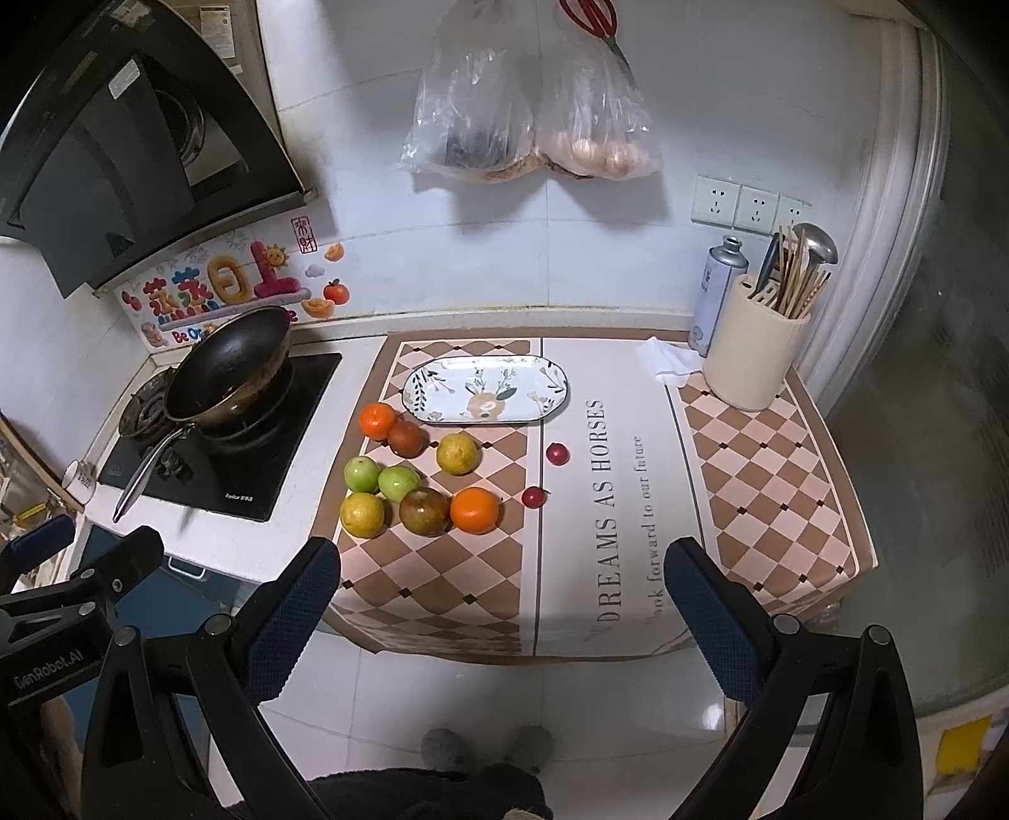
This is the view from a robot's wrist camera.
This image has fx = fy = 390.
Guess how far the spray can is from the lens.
Close to 58.8 cm.

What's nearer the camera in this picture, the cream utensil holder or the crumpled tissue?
That's the cream utensil holder.

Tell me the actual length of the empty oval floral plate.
Approximately 27.8 cm.

